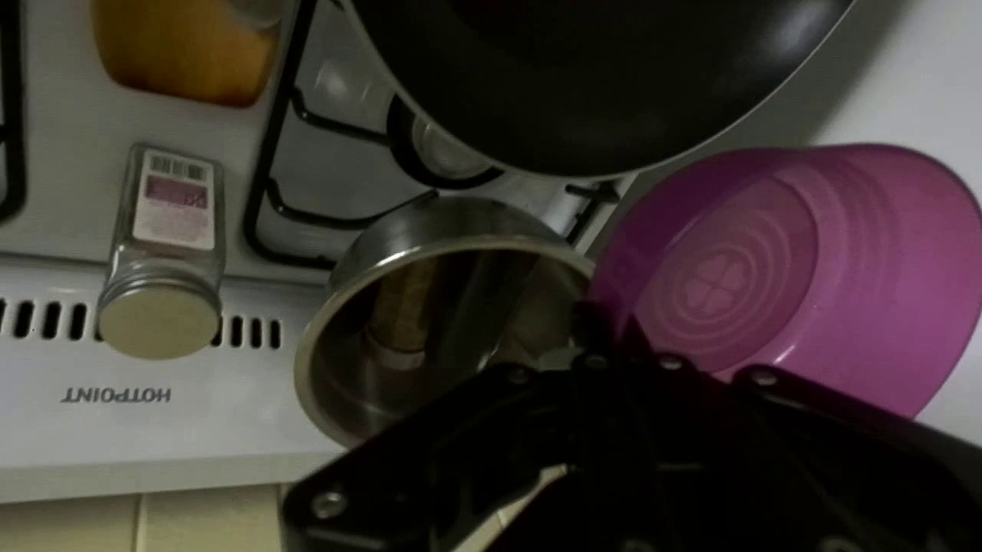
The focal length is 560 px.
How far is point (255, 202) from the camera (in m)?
0.324
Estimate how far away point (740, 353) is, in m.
0.213
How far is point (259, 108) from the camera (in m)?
0.287
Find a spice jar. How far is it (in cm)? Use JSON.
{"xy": [169, 253], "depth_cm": 23.0}
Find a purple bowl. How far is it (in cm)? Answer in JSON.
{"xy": [874, 253], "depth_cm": 18.4}
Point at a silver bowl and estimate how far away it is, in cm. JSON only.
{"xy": [453, 219], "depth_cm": 26.7}
